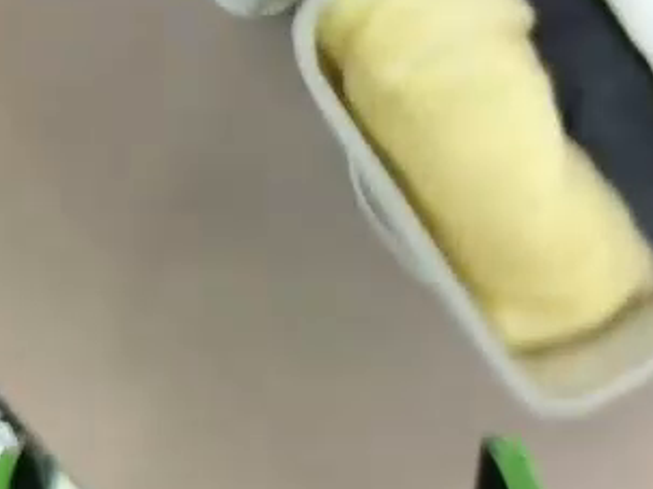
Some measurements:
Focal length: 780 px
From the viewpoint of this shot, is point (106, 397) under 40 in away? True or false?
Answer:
True
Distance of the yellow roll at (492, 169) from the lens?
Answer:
The depth is 33.7 cm.
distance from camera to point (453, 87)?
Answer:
I'd estimate 31.8 cm.
